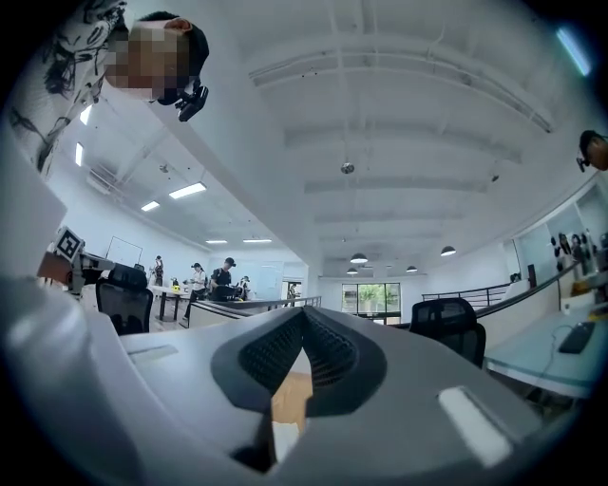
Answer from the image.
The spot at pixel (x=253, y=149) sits 60.5in from the camera.
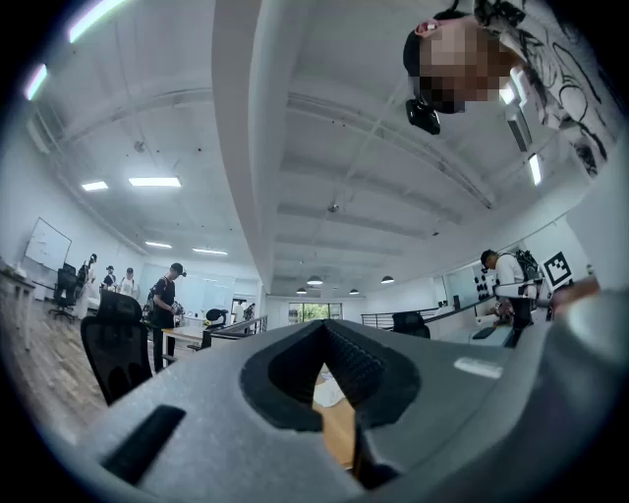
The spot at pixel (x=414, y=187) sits 115.4in from the camera.
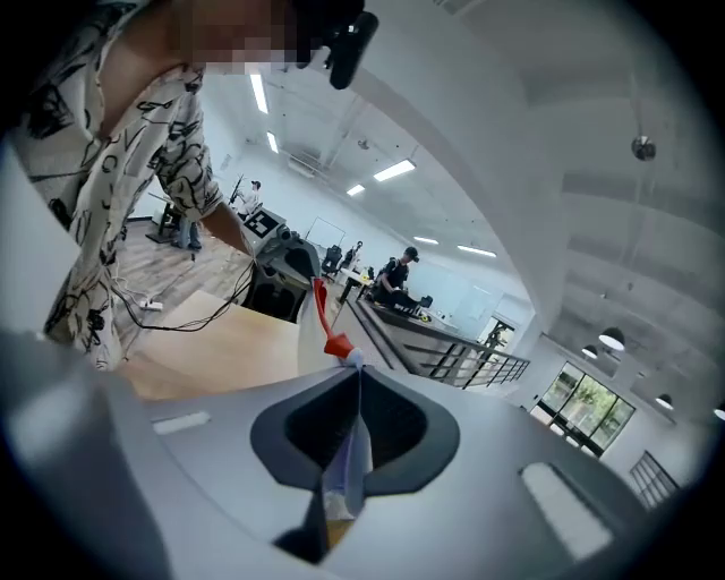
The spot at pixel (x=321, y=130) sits 116.0in from the camera.
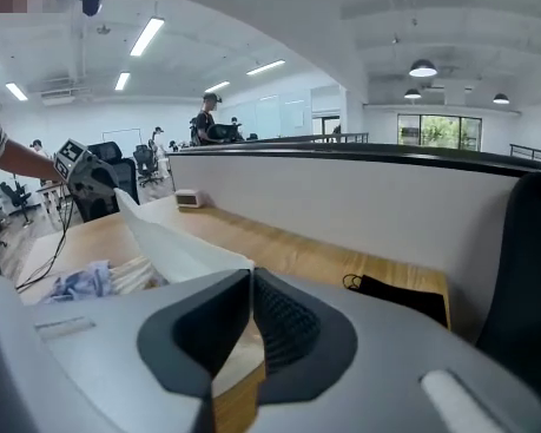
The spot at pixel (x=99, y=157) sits 36.2in from the camera.
